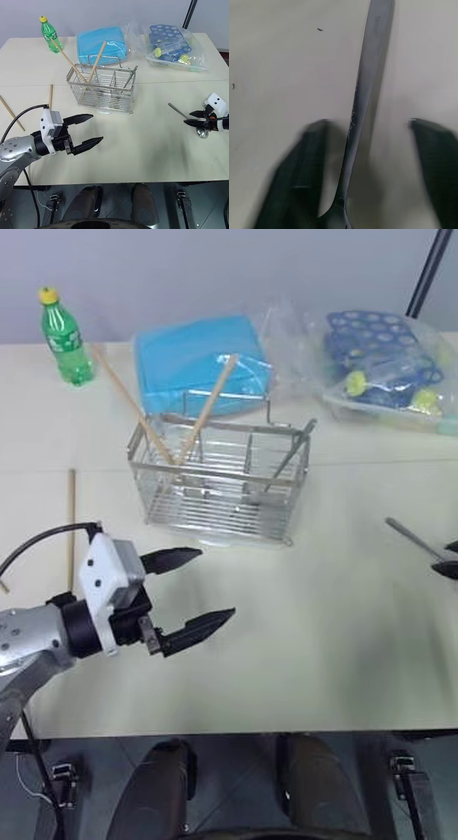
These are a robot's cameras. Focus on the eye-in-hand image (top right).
The handle at (368, 67) is how far from the camera?
113 millimeters.
Measure the surface at (433, 126) to the handle at (368, 67), straight line.
Straight line: 47 millimeters.
Could you tell me how far apart the surface at (402, 117) and the surface at (385, 91) really are?
Straight line: 16 millimeters.
Depth to the surface at (433, 126), please.
About 88 millimeters.
the camera and the surface at (379, 59) less than 200 millimeters apart?
Yes
